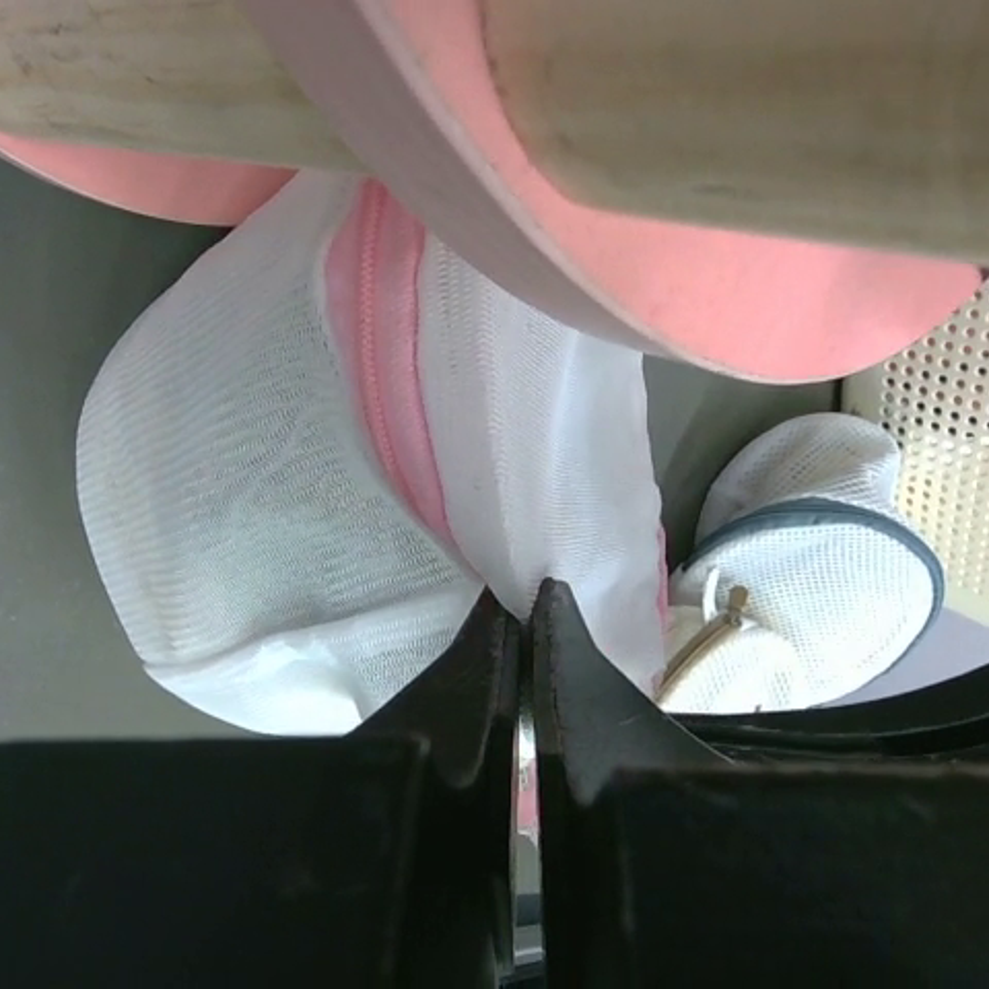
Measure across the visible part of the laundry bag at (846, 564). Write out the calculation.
True size: about 13.2 cm
Endpoints: (685, 564), (940, 564)
Size in the image = 940 - 685 = 255 px
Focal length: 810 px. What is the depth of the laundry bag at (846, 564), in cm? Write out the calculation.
Distance from the camera = focal length * true size / size in the image = 810 * 13.2 / 255 = 41.9 cm
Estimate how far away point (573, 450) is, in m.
0.15
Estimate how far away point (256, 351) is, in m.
0.17
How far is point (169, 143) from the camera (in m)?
0.10
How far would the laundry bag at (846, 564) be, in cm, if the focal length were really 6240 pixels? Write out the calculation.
Distance from the camera = focal length * true size / size in the image = 6240 * 13.2 / 255 = 323.0 cm
